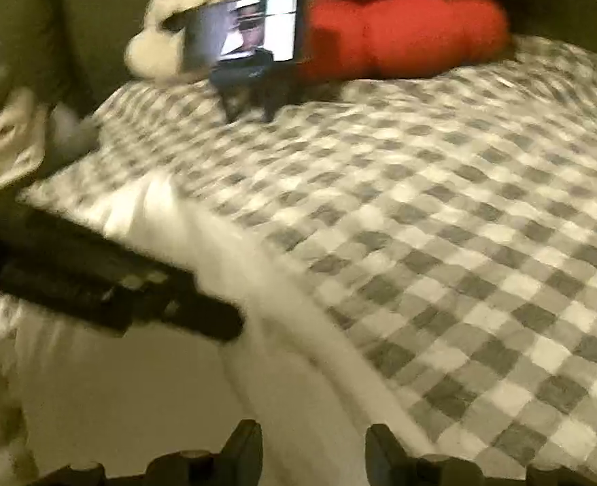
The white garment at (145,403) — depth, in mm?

208 millimeters

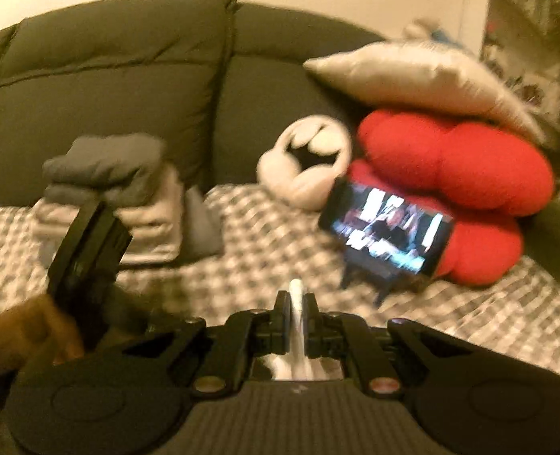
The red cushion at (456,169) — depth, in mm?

331 millimeters

